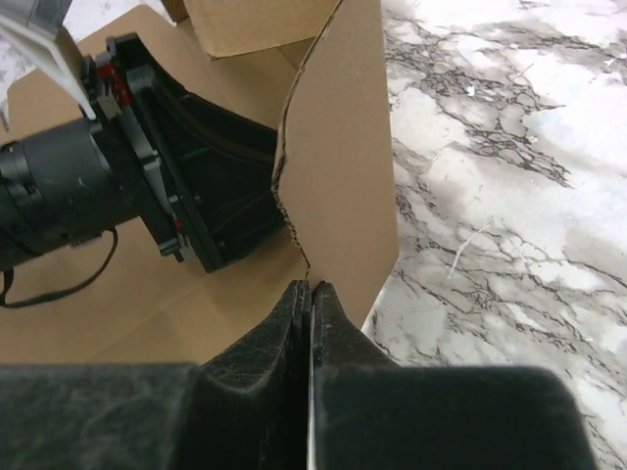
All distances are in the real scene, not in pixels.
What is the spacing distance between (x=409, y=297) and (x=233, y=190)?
4.46 inches

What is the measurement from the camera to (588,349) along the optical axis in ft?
0.667

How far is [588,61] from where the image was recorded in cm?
26.8

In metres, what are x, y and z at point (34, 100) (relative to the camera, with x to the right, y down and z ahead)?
(-0.265, -0.128, 0.411)

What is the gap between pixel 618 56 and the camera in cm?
26.3

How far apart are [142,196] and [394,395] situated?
192mm

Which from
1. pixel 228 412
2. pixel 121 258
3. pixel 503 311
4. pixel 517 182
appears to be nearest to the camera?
pixel 228 412

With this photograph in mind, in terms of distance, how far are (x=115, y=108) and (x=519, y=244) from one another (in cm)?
21.3

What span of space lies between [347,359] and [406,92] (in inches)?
10.19

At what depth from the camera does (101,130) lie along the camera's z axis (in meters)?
0.180

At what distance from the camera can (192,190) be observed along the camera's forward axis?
202 mm

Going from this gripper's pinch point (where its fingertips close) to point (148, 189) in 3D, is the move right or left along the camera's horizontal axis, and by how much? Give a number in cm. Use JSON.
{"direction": "left", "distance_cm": 7.7}

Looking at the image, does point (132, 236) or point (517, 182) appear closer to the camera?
point (517, 182)

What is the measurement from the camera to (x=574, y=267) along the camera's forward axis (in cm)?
22.0

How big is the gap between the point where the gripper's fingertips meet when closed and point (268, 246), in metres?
0.133

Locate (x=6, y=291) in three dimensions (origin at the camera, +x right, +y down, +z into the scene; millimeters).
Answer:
(-230, 42, 324)

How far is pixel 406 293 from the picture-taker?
0.790 feet

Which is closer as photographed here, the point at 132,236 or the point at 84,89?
the point at 84,89

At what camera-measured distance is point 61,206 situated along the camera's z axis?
19.9 centimetres

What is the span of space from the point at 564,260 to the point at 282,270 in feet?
0.530

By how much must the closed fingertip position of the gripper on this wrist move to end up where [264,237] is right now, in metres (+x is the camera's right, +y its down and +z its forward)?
(-0.027, -0.018, 0.083)

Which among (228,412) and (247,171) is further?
(247,171)

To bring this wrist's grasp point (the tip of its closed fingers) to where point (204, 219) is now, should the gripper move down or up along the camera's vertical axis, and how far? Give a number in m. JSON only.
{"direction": "up", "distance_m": 0.027}

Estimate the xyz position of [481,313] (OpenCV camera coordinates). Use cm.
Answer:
(9.0, 4.2, 22.4)

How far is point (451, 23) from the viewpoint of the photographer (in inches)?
12.34

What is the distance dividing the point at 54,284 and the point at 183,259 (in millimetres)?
151

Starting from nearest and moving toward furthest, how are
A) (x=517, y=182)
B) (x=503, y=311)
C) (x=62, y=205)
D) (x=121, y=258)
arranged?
(x=62, y=205)
(x=503, y=311)
(x=517, y=182)
(x=121, y=258)
